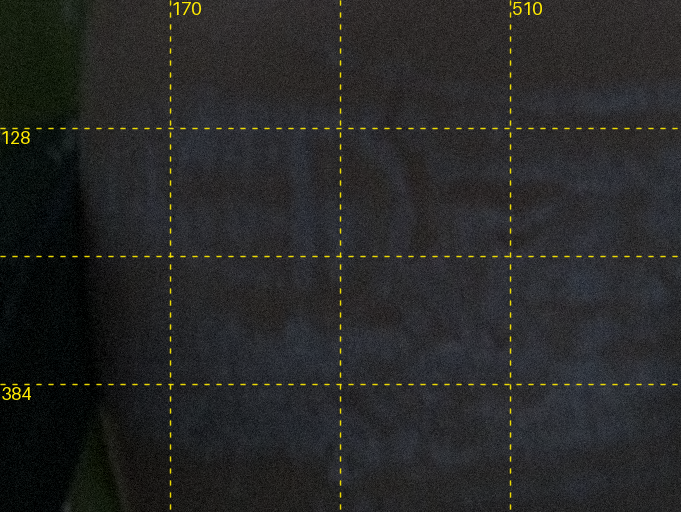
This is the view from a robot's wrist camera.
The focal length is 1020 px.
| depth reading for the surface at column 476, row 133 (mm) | 65 |
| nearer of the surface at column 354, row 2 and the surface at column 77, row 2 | surface at column 354, row 2 |
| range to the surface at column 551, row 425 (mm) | 74 |
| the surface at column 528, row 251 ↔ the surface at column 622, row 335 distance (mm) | 10 |
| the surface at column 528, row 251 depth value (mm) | 69 |
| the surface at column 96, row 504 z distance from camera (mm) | 107 |
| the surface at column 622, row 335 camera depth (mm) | 72 |
